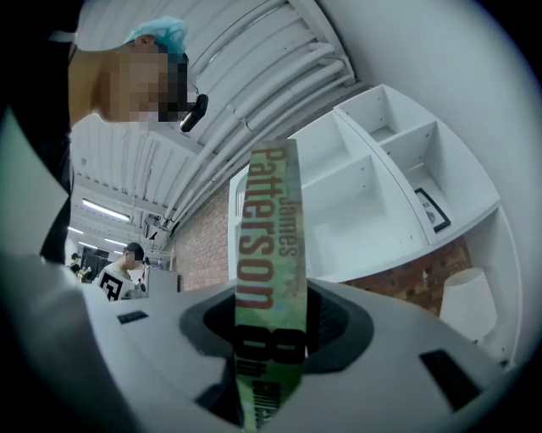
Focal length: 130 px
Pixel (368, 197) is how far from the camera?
Approximately 49.0 cm.
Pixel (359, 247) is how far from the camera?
Approximately 46.4 cm.
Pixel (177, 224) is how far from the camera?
Approximately 270.5 cm.
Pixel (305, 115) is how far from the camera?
Approximately 104.5 cm.
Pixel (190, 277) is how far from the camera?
Approximately 160.7 cm.
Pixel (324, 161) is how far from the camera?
Approximately 69.9 cm.
